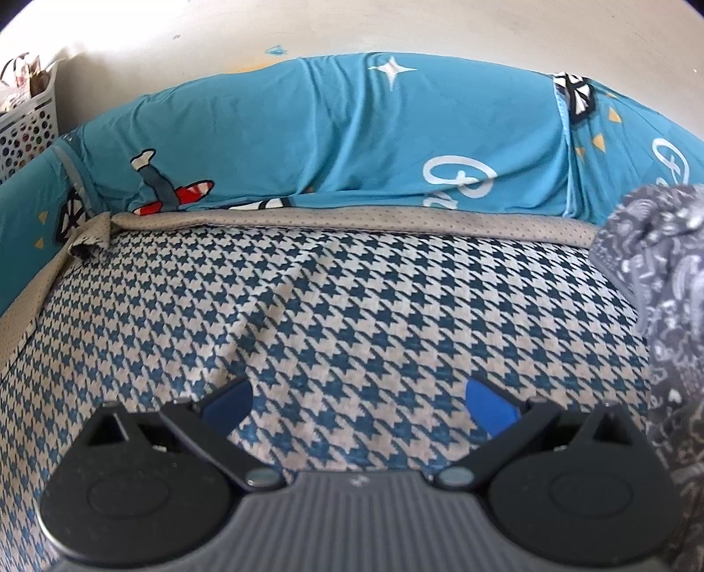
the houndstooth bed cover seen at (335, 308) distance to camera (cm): 25.5
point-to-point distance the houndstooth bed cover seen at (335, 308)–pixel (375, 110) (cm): 20.2
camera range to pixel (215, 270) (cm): 29.2
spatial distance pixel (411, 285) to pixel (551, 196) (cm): 19.4
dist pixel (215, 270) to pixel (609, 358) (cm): 35.5
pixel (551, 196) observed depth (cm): 29.5
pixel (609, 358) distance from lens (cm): 20.3
